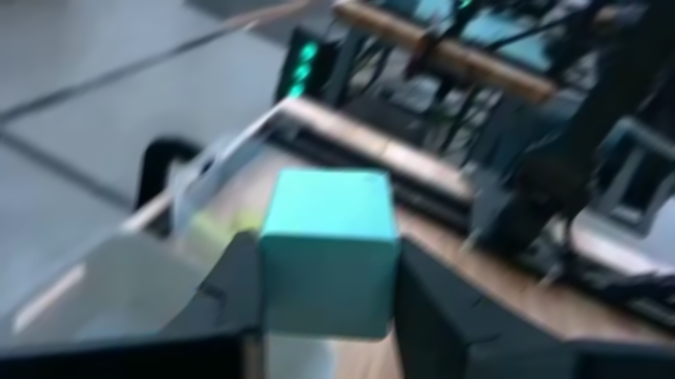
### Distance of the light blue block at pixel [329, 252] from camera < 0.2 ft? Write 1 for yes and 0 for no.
0

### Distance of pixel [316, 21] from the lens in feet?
9.2 ft.

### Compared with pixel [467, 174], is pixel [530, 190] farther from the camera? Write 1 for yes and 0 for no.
0

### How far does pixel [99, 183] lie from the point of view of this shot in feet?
5.6 ft.

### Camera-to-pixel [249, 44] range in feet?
11.3 ft.

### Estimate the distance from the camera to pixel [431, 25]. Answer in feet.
5.4 ft.

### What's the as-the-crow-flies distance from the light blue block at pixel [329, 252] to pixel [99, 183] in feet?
6.1 ft.

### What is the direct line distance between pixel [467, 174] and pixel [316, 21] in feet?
7.5 ft.

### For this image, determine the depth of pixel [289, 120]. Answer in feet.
2.3 ft.

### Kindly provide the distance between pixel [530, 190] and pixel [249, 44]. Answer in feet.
10.5 ft.

